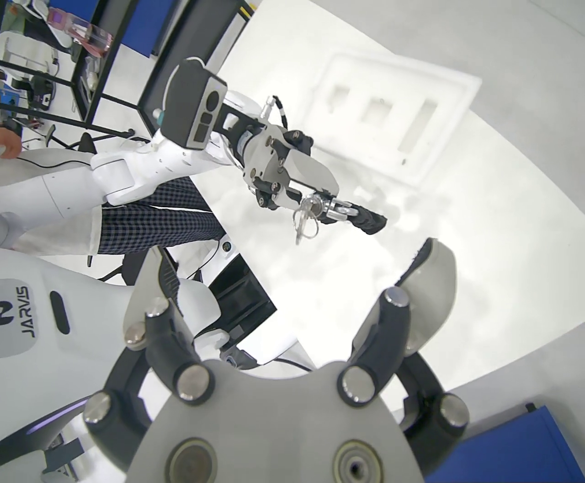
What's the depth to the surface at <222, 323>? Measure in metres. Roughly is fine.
0.97 metres
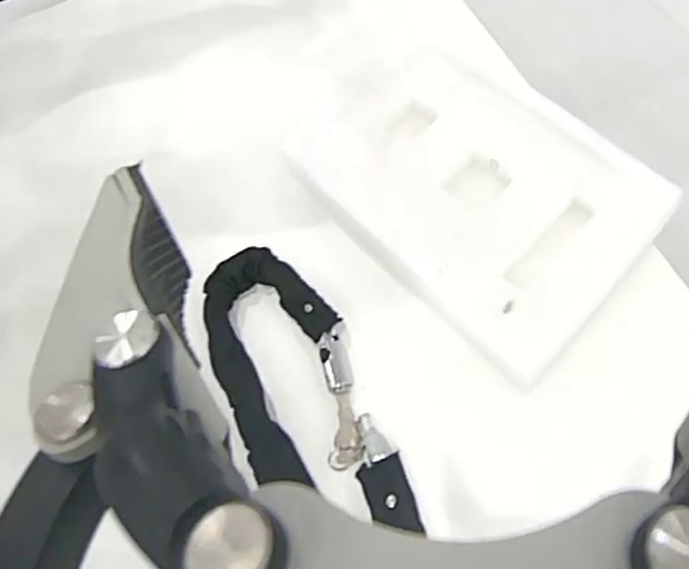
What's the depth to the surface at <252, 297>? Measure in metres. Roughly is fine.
0.56 metres
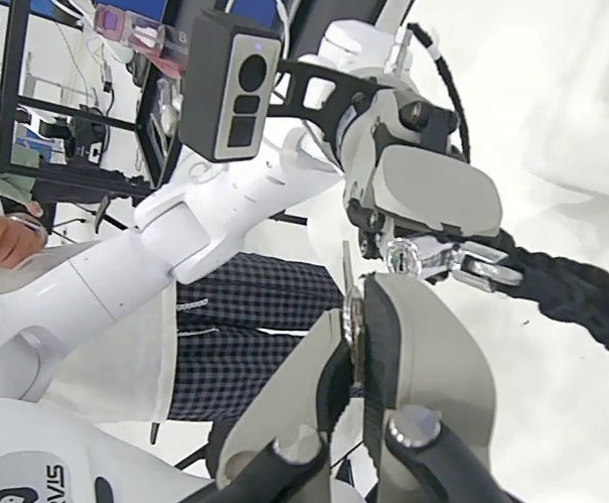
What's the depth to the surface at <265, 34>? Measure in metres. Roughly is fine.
0.25 metres
